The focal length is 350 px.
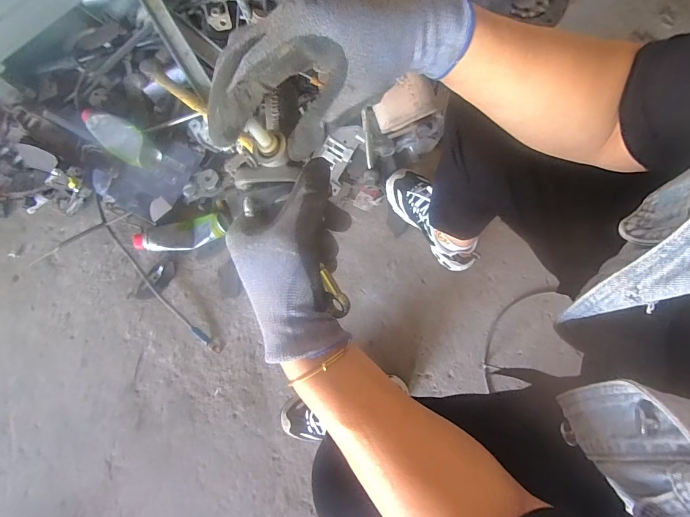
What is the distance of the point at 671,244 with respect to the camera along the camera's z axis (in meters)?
0.190

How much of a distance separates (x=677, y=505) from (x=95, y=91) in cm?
109.4

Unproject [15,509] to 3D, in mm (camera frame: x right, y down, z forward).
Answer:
(-657, 502, 708)

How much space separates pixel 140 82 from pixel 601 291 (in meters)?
0.907

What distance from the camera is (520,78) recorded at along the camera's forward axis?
0.266 metres

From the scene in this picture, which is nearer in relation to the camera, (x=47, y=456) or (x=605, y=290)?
(x=605, y=290)

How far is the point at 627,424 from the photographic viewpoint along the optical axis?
0.702 ft

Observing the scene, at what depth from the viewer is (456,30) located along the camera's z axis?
0.761 feet

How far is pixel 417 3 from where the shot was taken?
0.220m

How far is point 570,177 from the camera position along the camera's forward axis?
1.150ft

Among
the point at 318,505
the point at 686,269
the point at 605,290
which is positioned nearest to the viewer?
the point at 686,269

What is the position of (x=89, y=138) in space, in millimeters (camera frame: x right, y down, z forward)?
(-569, -268, 790)

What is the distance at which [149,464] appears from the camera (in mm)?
727

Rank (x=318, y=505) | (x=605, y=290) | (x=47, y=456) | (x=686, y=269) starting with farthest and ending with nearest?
(x=47, y=456) > (x=318, y=505) > (x=605, y=290) > (x=686, y=269)

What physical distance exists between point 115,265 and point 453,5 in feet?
2.780

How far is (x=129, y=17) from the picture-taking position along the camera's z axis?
0.840 meters

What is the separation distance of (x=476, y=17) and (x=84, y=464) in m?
0.974

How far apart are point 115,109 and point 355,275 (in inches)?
25.15

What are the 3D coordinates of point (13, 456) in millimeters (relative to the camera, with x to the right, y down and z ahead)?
(-675, 404, 724)

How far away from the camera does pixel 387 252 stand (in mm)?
832

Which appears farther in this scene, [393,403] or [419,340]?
[419,340]

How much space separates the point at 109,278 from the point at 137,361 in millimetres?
200

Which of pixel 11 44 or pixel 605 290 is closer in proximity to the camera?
pixel 605 290
